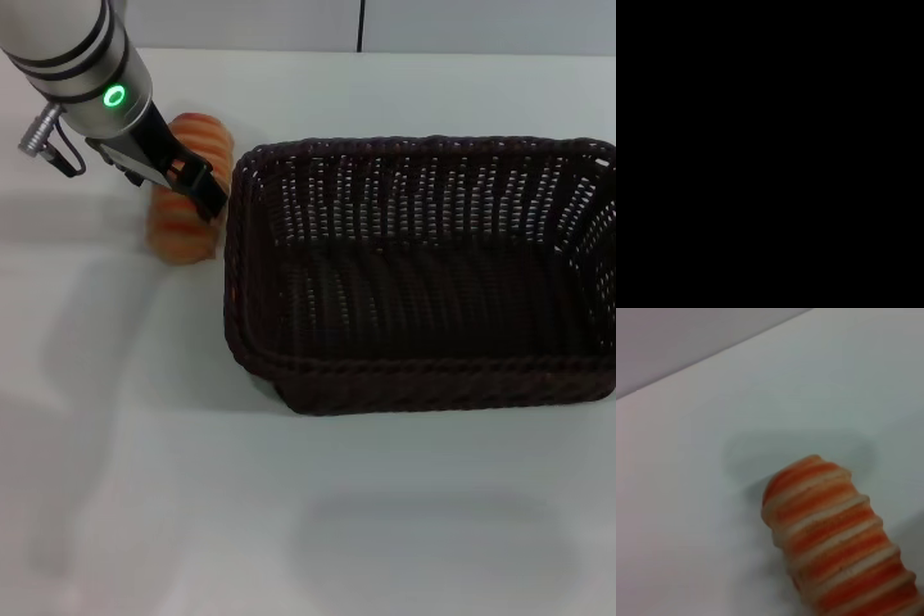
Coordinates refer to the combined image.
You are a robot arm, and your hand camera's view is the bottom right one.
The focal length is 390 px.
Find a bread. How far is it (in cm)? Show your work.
Pixel: (842, 549)
Endpoints: (792, 579), (882, 525)
Size in pixels = √((882 - 792)² + (579 - 525)²) = 105 px
Physical size ≈ 6.1 cm
Depth = focal length × physical size / size in pixels = 390 × 6.1 / 105 = 22.7 cm
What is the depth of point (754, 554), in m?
0.259
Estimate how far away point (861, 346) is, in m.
0.313
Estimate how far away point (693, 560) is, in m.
0.261
